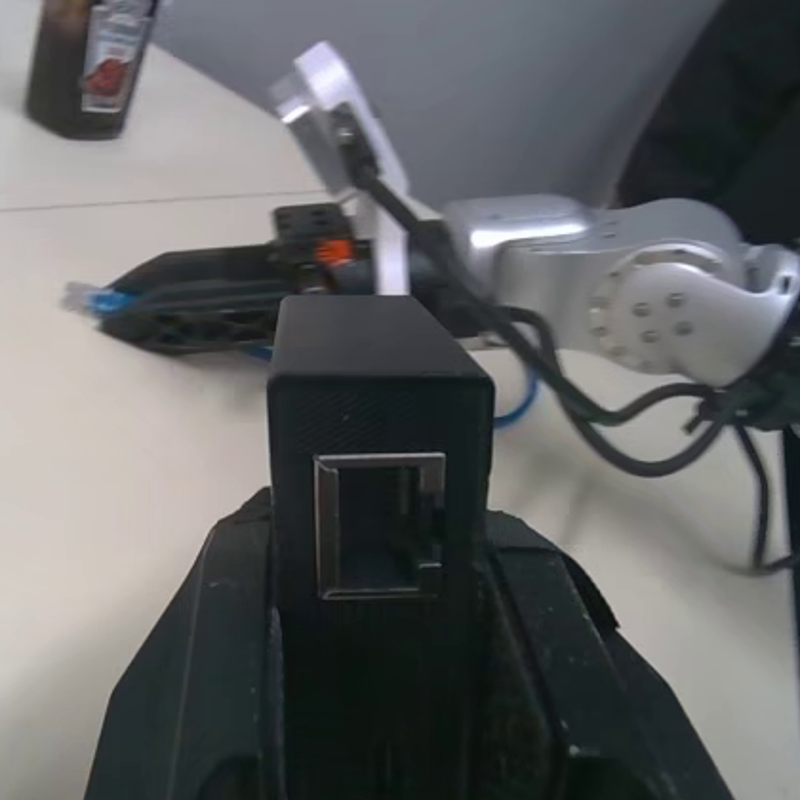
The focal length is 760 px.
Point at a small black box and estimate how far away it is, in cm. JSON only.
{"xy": [381, 406], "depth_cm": 7.0}
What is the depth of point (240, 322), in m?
0.28
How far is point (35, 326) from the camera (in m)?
0.27
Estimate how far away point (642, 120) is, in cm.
80.3
